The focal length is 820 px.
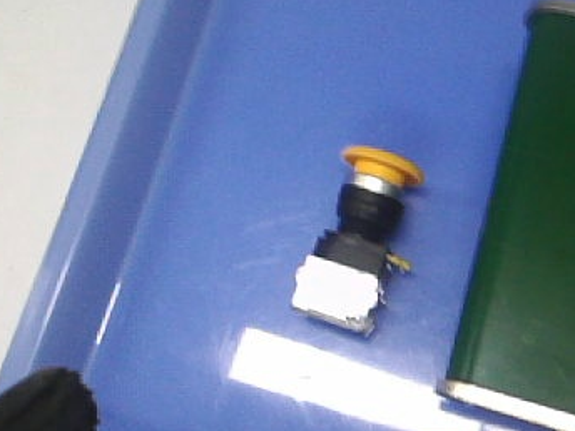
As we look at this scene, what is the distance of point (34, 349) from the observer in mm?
362

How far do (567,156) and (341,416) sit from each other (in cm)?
14.6

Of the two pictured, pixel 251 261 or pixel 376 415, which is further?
pixel 251 261

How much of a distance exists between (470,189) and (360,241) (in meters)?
0.064

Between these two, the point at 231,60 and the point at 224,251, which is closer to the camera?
the point at 224,251

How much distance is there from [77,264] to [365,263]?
0.129 m

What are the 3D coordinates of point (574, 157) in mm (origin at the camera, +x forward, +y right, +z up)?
(302, 108, 22)

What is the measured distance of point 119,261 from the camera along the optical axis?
0.392 metres

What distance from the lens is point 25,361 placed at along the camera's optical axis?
1.184ft

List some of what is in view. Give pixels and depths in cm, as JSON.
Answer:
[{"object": "button", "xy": [366, 229], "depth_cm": 34.7}, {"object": "blue tray", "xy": [152, 164], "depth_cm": 40.3}]

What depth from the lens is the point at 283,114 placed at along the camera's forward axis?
404 mm

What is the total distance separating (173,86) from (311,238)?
0.342 feet

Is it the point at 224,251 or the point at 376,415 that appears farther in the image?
the point at 224,251

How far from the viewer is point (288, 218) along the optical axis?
386 millimetres

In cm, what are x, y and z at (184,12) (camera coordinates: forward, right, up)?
(41.2, -5.0, 10.0)

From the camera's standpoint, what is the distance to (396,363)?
1.166 feet

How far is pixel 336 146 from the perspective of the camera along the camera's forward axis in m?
0.392

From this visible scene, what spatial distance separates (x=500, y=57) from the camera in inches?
15.30
